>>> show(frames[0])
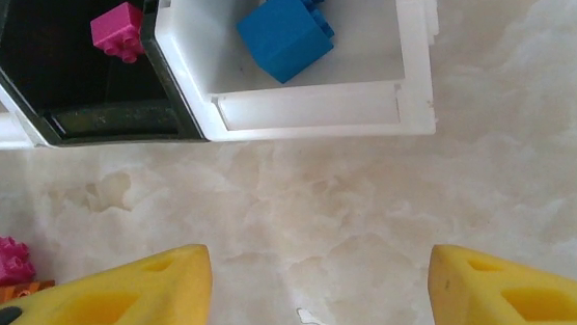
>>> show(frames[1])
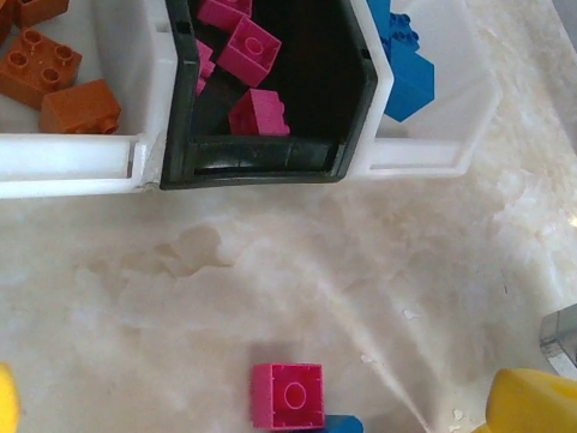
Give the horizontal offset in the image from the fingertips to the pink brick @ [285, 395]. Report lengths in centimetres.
1.7 cm to the right
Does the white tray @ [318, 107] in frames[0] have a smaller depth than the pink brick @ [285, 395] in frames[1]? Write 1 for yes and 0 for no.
1
